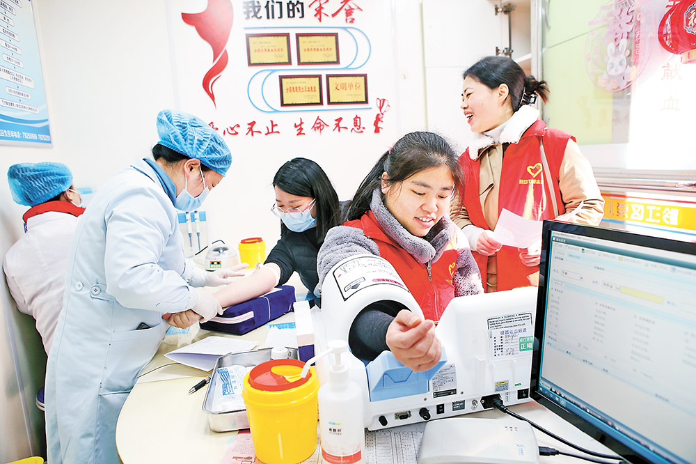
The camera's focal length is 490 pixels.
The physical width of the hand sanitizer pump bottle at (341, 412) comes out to 2.8 inches.
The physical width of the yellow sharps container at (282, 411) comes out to 4.9 inches.
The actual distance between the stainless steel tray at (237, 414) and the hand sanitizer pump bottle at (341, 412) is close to 11.4 inches.
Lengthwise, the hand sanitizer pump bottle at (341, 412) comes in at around 7.9 inches.
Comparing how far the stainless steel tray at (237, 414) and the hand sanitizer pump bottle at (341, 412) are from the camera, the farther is the stainless steel tray.
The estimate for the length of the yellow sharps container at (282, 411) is 7.2 inches.
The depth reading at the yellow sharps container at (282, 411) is 33.4 inches.
